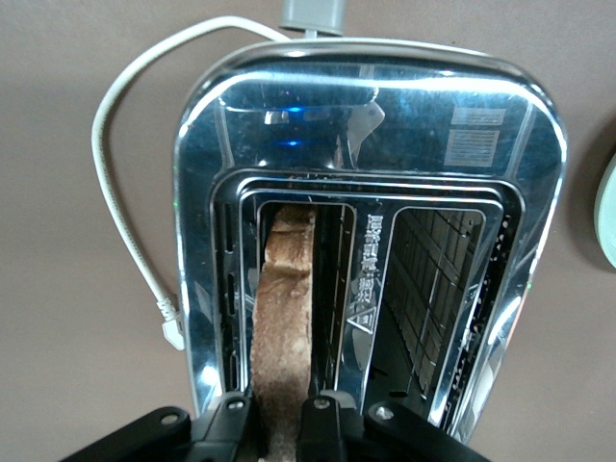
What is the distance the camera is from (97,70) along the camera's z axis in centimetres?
27.9

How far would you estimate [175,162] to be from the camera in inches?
5.27

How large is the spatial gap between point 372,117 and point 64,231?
0.32 meters

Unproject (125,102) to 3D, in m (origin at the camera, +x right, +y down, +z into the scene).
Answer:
(-0.145, -0.104, 0.290)

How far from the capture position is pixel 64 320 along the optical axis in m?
0.37

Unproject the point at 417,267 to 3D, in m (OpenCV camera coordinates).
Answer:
(0.057, 0.017, 0.201)

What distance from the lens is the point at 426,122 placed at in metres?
0.13

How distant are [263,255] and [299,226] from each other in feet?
0.06

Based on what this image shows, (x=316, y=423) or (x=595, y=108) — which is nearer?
(x=316, y=423)

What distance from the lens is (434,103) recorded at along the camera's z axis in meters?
0.12

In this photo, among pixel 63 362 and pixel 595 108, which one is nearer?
pixel 595 108

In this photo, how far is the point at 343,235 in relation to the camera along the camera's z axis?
151mm

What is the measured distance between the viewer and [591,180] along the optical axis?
33.6 centimetres

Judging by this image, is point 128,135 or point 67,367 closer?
point 128,135

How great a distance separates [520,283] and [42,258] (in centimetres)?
38.5

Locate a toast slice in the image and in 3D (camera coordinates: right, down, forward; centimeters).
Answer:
[284, 319], at (-0.9, 2.7, 12.2)

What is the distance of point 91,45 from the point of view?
10.72 inches

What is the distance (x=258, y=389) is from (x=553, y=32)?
33.4cm
